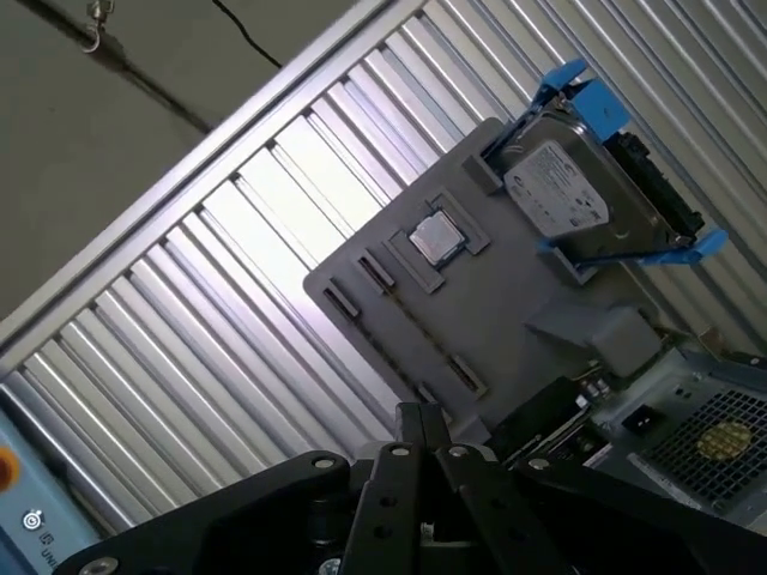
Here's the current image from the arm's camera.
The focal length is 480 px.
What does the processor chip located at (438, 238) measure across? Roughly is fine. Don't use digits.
Three centimetres
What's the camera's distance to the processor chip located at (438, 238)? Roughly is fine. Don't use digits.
Thirty-six centimetres
